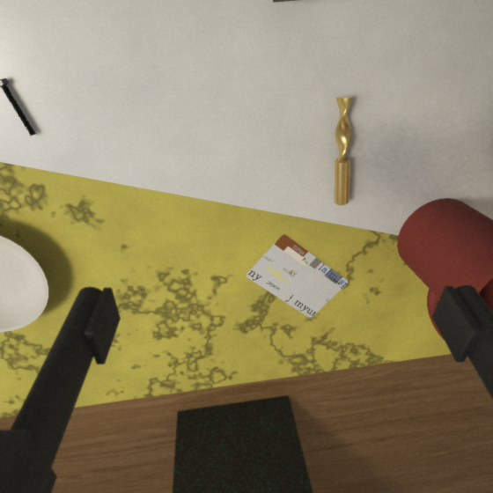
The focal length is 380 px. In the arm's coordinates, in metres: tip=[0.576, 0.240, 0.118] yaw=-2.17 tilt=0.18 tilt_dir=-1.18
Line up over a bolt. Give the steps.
Bolt: at (16, 106)
Going straight down, the gripper lands at: (230, 145)
Offset right in the image ≈ -0.146 m
Offset up in the image ≈ 0.031 m
Image right, in the arm's axes = (cos(yaw), sin(yaw)) = (cos(-2.17), sin(-2.17)) = (-0.564, -0.826)
Image up, in the arm's axes = (-sin(yaw), cos(yaw)) = (0.826, -0.564)
Move = offset right × image right + offset up × image up = -0.146 × (-0.564, -0.826) + 0.031 × (0.826, -0.564) = (0.108, 0.103) m
Target = tip + move = (0.576, 0.240) + (0.108, 0.103) = (0.684, 0.343) m
Distance to move = √(0.108² + 0.103²) = 0.149 m
Lined up already (within 0.02 m)? 0.149 ≥ 0.02, so no
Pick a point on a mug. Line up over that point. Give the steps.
Mug: at (449, 249)
Going straight down, the gripper lands at: (230, 145)
Offset right in the image ≈ 0.157 m
Offset up in the image ≈ -0.067 m
Image right, in the arm's axes = (cos(yaw), sin(yaw)) = (cos(-2.17), sin(-2.17)) = (-0.564, -0.826)
Image up, in the arm's axes = (-sin(yaw), cos(yaw)) = (0.826, -0.564)
Move = offset right × image right + offset up × image up = 0.157 × (-0.564, -0.826) + (-0.067) × (0.826, -0.564) = (-0.144, -0.092) m
Target = tip + move = (0.576, 0.240) + (-0.144, -0.092) = (0.432, 0.148) m
Distance to move = √((-0.144)² + (-0.092)²) = 0.171 m
Lined up already (within 0.02 m)? 0.171 ≥ 0.02, so no
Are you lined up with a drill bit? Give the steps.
Drill bit: at (342, 158)
Going straight down, the gripper lands at: (230, 145)
Offset right in the image ≈ 0.087 m
Offset up in the image ≈ -0.010 m
Image right, in the arm's axes = (cos(yaw), sin(yaw)) = (cos(-2.17), sin(-2.17)) = (-0.564, -0.826)
Image up, in the arm's axes = (-sin(yaw), cos(yaw)) = (0.826, -0.564)
Move = offset right × image right + offset up × image up = 0.087 × (-0.564, -0.826) + (-0.010) × (0.826, -0.564) = (-0.057, -0.066) m
Target = tip + move = (0.576, 0.240) + (-0.057, -0.066) = (0.519, 0.174) m
Distance to move = √((-0.057)² + (-0.066)²) = 0.087 m
Lined up (within 0.02 m)? 0.087 ≥ 0.02, so no
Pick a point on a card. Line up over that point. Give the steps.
Card: at (297, 276)
Going straight down, the gripper lands at: (230, 145)
Offset right in the image ≈ 0.060 m
Offset up in the image ≈ -0.124 m
Image right, in the arm's axes = (cos(yaw), sin(yaw)) = (cos(-2.17), sin(-2.17)) = (-0.564, -0.826)
Image up, in the arm's axes = (-sin(yaw), cos(yaw)) = (0.826, -0.564)
Move = offset right × image right + offset up × image up = 0.060 × (-0.564, -0.826) + (-0.124) × (0.826, -0.564) = (-0.136, 0.020) m
Target = tip + move = (0.576, 0.240) + (-0.136, 0.020) = (0.440, 0.260) m
Distance to move = √((-0.136)² + 0.020²) = 0.137 m
Lined up already (within 0.02 m)? 0.137 ≥ 0.02, so no
